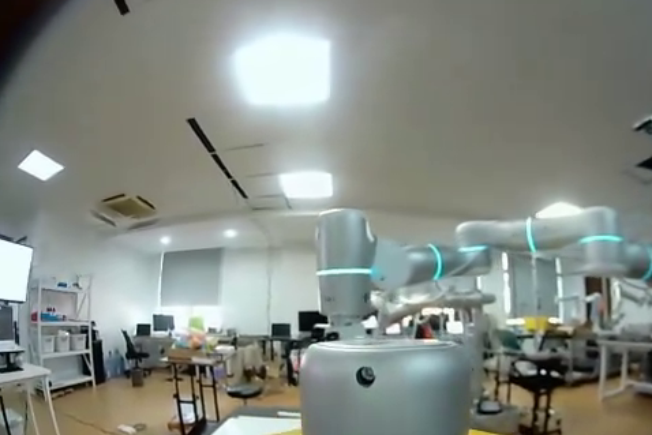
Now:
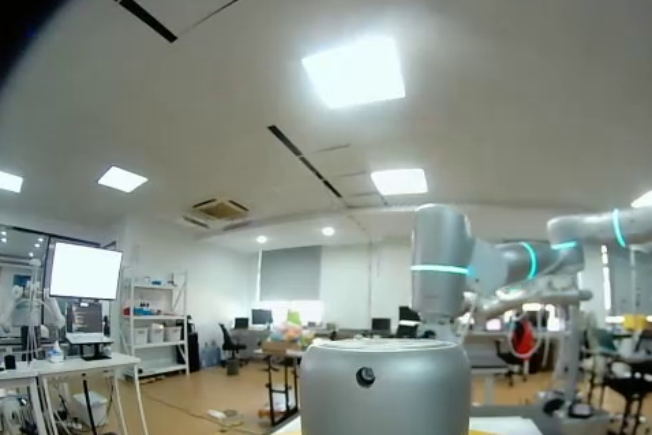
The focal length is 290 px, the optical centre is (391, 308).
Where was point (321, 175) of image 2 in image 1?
[230, 174]
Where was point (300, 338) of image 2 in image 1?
[204, 345]
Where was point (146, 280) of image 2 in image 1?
[53, 281]
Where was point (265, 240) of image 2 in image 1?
[168, 241]
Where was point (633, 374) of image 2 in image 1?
[539, 371]
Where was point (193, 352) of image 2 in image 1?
[98, 362]
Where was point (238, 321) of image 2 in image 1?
[139, 327]
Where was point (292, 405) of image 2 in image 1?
[200, 415]
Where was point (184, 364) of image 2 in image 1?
[90, 376]
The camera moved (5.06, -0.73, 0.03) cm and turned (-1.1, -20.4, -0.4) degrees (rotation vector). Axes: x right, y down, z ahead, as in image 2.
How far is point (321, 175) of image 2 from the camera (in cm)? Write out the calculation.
In image 1: (230, 174)
Lens distortion: too large to triangulate
Depth ≈ 299.4 cm
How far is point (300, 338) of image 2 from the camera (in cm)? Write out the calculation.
In image 1: (204, 345)
Lens distortion: too large to triangulate
Depth ≈ 232.5 cm
